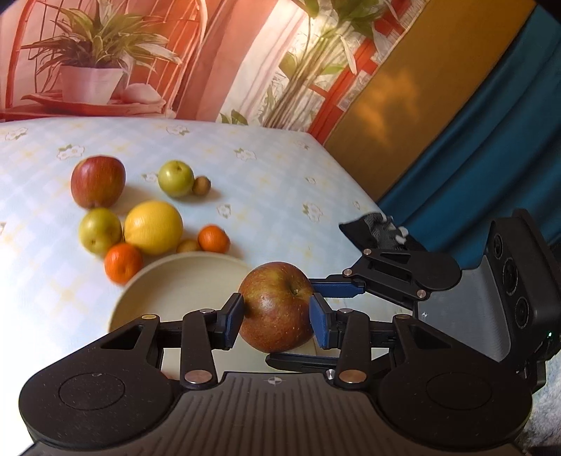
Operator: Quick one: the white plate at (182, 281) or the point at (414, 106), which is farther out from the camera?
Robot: the point at (414, 106)
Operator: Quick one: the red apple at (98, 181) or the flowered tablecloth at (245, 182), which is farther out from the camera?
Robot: the flowered tablecloth
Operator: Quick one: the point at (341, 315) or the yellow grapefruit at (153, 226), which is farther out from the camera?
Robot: the yellow grapefruit at (153, 226)
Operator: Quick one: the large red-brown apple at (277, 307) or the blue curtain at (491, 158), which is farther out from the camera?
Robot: the blue curtain
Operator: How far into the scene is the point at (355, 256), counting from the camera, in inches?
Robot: 16.8 inches
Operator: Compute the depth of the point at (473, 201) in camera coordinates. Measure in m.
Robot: 0.589 metres
